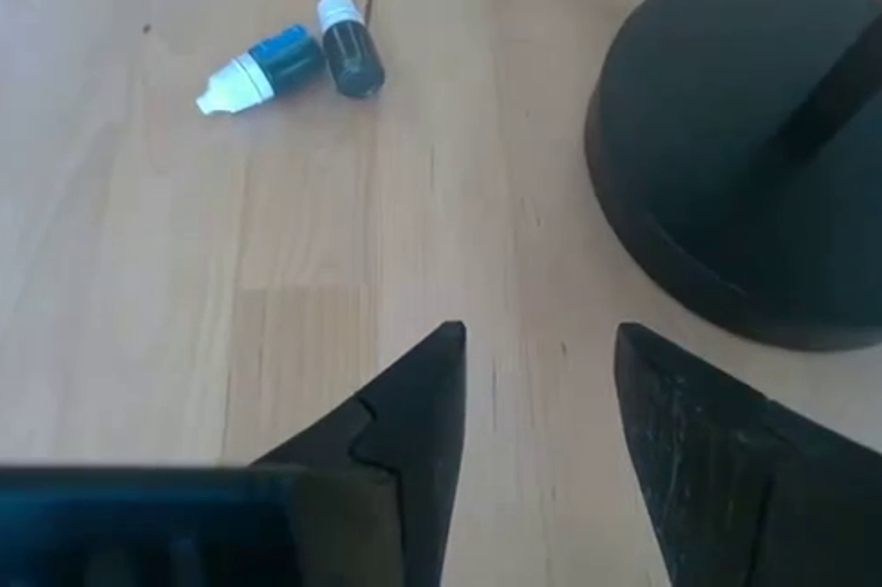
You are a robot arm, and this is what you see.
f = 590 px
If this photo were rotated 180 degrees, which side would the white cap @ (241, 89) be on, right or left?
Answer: Right
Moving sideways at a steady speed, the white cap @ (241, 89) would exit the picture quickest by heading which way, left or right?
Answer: Left
